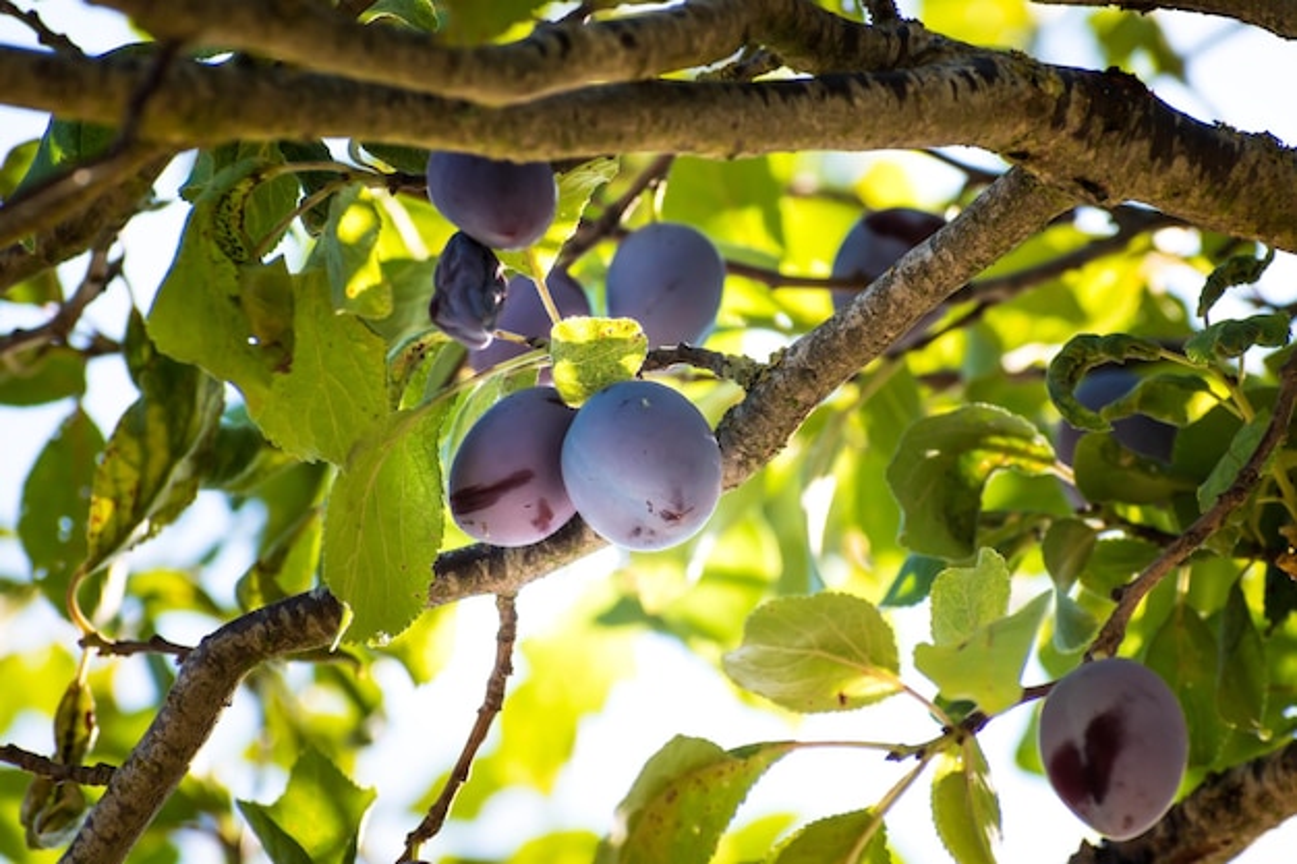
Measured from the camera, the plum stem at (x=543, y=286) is 26 inches away.
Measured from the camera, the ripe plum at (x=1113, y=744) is 26 inches away.
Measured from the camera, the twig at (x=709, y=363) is 26 inches away.
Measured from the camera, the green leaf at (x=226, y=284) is 24 inches away.
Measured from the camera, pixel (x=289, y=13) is 18 inches away.
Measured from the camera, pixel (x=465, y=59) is 19 inches away.
